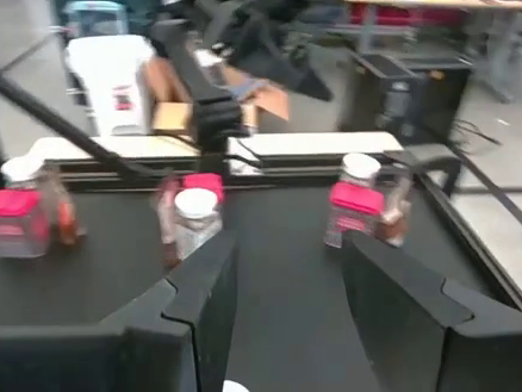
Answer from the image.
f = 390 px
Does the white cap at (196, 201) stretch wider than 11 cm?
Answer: Nope
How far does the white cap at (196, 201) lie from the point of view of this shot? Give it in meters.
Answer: Around 0.465 m
